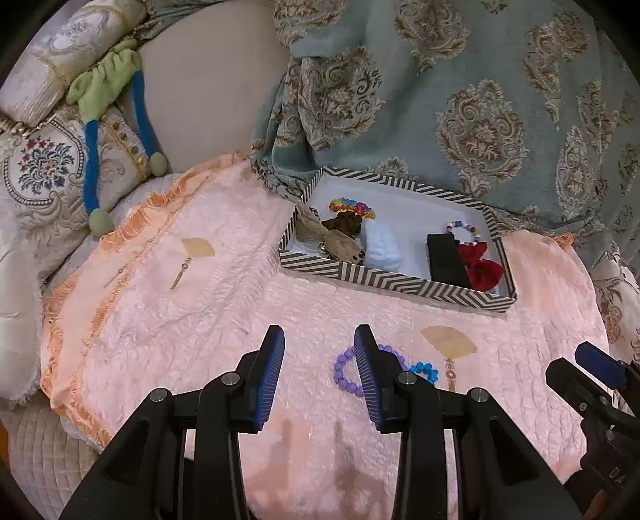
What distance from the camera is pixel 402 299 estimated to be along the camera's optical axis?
28.9 centimetres

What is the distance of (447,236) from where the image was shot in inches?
12.91

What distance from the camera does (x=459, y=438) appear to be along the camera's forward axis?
5.7 centimetres

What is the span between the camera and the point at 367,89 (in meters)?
0.369

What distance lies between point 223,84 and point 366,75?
338mm

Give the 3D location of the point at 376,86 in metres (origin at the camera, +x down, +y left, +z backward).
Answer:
(-0.330, -0.102, -0.349)

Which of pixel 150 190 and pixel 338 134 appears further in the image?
pixel 150 190

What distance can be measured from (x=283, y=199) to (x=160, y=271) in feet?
0.816

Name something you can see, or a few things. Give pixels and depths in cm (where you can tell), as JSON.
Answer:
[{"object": "white scrunchie", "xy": [383, 246], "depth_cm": 30.4}, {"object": "blue bracelet", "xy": [424, 370]}, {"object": "rainbow bracelet", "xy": [352, 207]}, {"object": "red bow", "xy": [482, 267], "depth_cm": 29.6}, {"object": "purple bead bracelet", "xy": [344, 372]}, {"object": "striped box", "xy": [393, 280], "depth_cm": 28.2}]

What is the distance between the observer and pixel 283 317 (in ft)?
0.874

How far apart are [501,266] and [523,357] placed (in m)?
0.144

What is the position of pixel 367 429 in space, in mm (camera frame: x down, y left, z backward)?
(145, -43, -185)

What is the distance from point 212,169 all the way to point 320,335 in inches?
18.53

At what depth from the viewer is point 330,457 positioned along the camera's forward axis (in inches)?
6.54

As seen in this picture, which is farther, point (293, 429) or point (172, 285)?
point (172, 285)

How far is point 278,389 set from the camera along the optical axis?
210 mm

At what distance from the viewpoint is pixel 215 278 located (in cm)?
30.9

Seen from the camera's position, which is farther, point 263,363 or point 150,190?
point 150,190
